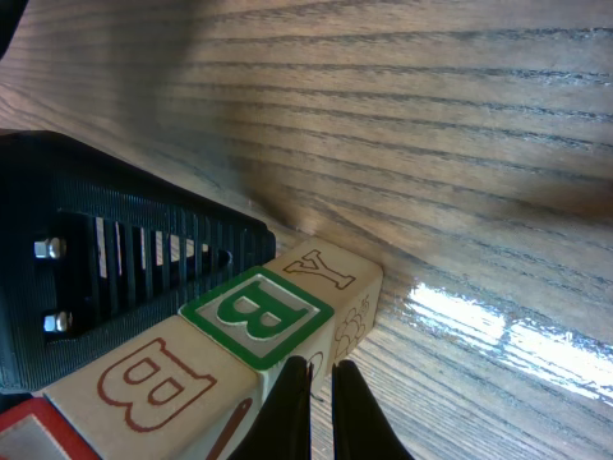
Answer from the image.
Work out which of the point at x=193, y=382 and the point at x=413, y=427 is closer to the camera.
The point at x=193, y=382
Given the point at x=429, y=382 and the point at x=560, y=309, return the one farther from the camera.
The point at x=429, y=382
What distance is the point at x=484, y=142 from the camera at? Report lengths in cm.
10.1 cm
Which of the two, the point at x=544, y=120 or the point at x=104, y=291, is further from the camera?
The point at x=104, y=291
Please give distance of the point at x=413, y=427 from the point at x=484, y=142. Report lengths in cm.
10.8 cm
